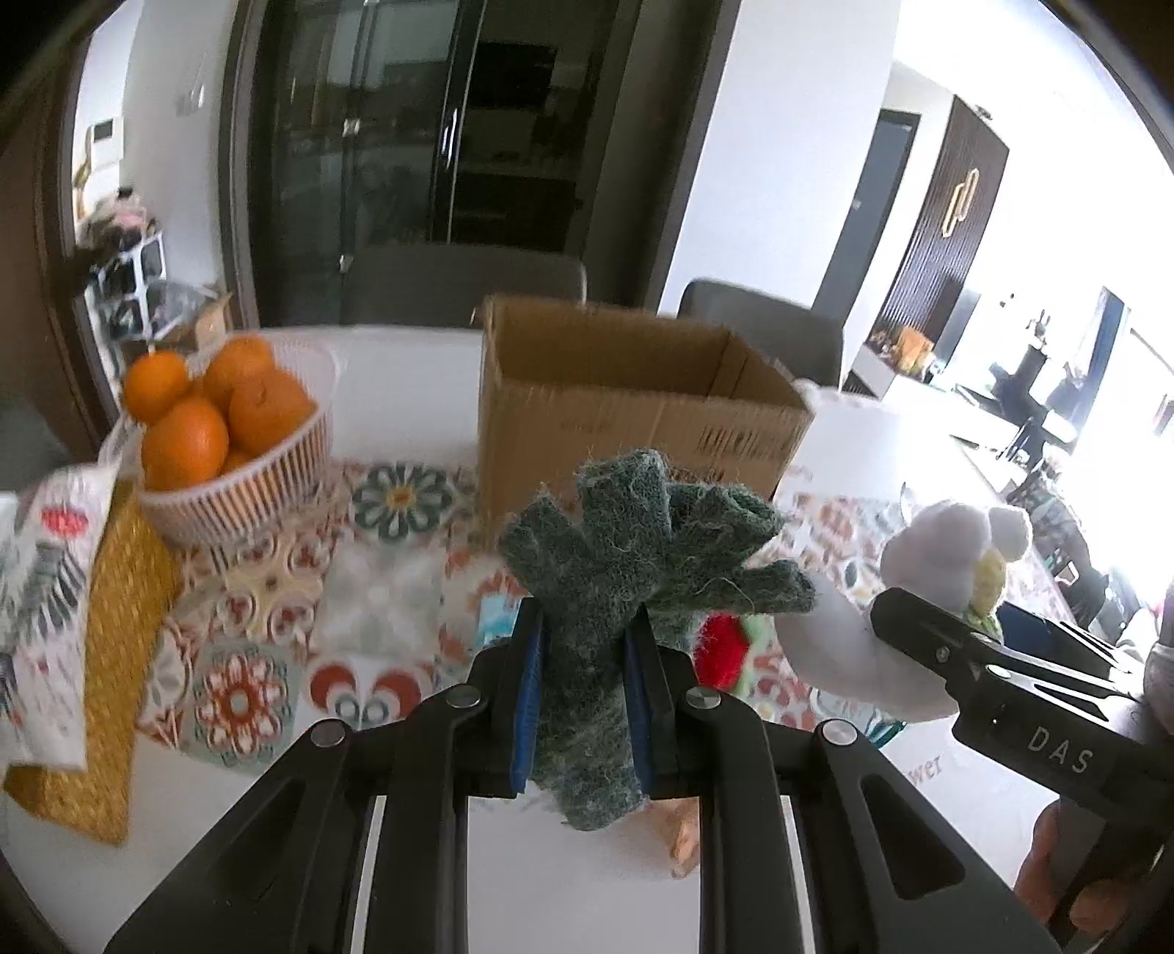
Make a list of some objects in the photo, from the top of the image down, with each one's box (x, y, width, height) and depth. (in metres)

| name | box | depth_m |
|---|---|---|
| gray chair | [341, 244, 246, 83] | 0.578 |
| gray chair | [679, 280, 164, 107] | 0.739 |
| cardboard box | [478, 298, 334, 241] | 0.252 |
| white plastic basket | [99, 333, 240, 213] | 0.272 |
| orange fruit | [203, 337, 72, 78] | 0.287 |
| orange fruit | [228, 368, 89, 88] | 0.268 |

